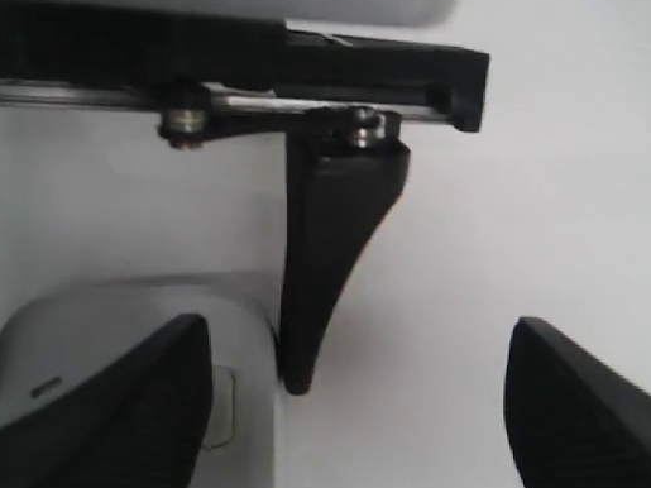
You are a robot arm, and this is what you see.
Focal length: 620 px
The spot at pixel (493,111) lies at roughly 234 millimetres from the camera.
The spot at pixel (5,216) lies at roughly 210 millimetres from the camera.
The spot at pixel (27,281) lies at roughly 200 millimetres from the camera.
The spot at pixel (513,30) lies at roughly 253 millimetres from the camera.
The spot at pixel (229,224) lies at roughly 211 millimetres from the camera.
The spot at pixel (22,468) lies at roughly 66 millimetres from the camera.
